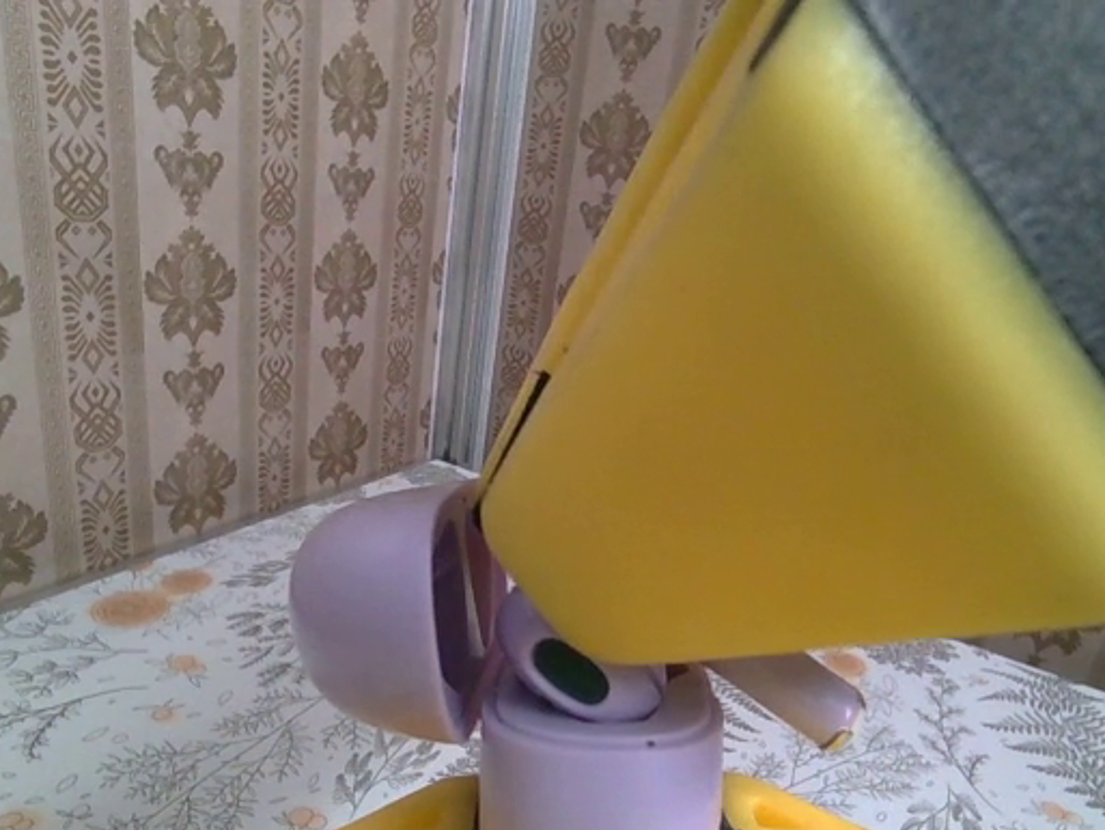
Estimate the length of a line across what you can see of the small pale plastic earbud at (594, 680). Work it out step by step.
Real span ~ 1.4 cm
Edge pixels: (497, 627), (652, 712)
Span in pixels = sqrt((652 - 497)**2 + (712 - 627)**2) = 177 px
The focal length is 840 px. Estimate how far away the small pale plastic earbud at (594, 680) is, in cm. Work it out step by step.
Distance from the camera = focal length * real span / span in pixels = 840 * 1.4 / 177 = 6.6 cm
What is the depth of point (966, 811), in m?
0.420
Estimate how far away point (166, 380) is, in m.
0.543
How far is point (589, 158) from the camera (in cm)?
70.3
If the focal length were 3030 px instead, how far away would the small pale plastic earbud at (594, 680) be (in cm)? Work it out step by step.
Distance from the camera = focal length * real span / span in pixels = 3030 * 1.4 / 177 = 24.0 cm
